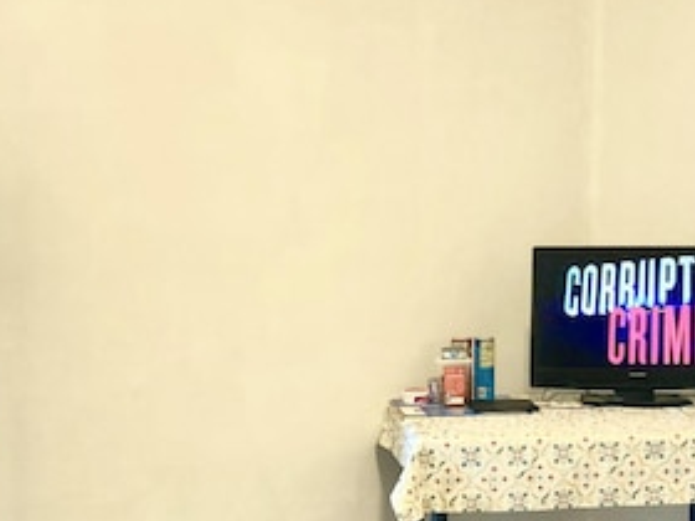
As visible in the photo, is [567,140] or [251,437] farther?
[567,140]

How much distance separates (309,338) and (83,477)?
2.88ft

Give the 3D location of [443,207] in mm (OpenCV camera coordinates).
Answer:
(335, -184, 4490)

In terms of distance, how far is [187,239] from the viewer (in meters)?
3.90

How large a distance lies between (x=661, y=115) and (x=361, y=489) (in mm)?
1750

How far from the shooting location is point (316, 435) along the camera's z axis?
421 centimetres

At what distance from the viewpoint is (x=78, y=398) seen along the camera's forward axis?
370 centimetres

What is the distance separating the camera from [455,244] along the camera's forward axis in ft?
14.9

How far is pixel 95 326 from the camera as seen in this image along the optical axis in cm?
373

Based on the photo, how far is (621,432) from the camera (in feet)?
12.8

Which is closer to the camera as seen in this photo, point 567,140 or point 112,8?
point 112,8

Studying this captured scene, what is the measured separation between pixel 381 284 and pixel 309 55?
796 millimetres

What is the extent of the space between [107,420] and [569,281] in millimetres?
1652

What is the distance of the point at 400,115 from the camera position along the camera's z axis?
4367 millimetres

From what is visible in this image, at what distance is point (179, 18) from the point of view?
12.7ft

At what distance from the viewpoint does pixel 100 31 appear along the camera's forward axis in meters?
3.71

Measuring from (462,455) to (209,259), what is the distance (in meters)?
0.98

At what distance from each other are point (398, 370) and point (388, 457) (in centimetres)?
30

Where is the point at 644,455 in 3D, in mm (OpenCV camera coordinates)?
(904, 593, 3839)

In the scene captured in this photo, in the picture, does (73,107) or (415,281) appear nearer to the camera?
(73,107)

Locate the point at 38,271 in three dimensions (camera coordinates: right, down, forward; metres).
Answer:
(-0.87, 0.03, 3.62)
